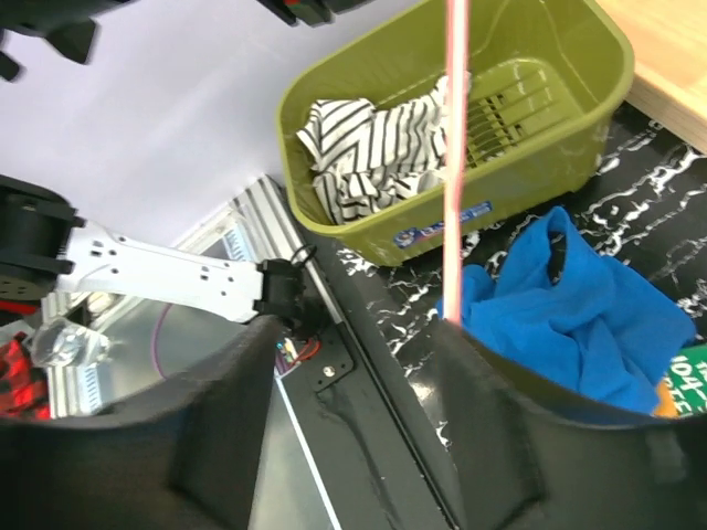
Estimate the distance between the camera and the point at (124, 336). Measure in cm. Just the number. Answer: 80.2
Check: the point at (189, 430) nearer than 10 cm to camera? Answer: Yep.
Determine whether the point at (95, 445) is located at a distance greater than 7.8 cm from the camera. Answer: Nope.
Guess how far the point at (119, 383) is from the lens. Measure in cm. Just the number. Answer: 76.0
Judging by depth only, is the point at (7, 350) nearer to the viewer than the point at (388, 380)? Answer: Nope.
